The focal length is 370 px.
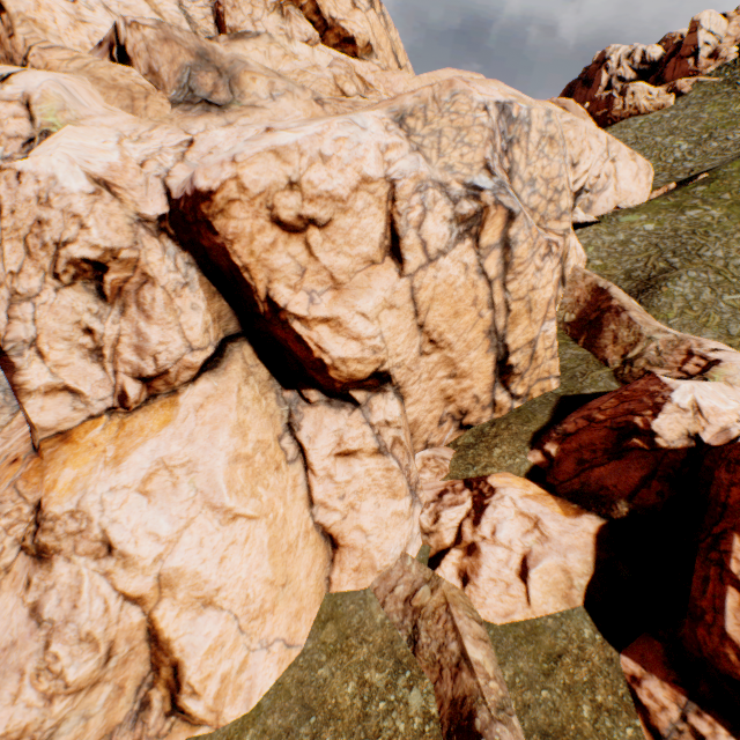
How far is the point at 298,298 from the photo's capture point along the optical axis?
42.1 feet

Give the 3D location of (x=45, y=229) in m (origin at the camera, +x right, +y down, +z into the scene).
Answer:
(-10.66, -4.62, 12.16)

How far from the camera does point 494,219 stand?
14367 mm

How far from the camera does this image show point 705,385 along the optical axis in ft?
53.7

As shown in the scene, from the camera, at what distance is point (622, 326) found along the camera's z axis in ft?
72.9

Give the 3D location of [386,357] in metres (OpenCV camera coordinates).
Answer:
(0.64, -0.46, 14.14)

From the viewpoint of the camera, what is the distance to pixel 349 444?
14.8m

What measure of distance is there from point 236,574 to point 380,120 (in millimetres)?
17180

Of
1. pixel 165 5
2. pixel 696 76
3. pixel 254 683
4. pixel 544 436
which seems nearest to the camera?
pixel 254 683

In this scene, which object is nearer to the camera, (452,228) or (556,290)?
(452,228)

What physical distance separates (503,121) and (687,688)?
67.0 feet

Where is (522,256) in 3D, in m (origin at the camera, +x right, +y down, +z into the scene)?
(6.45, -4.83, 15.70)

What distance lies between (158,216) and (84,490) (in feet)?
31.6

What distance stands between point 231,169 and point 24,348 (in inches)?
373

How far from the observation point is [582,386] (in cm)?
2128

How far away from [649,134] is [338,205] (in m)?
63.2

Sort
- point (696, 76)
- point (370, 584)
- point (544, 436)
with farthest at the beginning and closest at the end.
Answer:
point (696, 76) → point (544, 436) → point (370, 584)

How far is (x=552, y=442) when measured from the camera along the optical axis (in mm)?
17891

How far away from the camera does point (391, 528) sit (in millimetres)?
14539

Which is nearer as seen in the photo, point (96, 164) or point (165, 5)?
point (96, 164)

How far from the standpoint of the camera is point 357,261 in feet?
44.2

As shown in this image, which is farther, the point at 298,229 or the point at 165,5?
the point at 165,5

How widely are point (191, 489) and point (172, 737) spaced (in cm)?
686
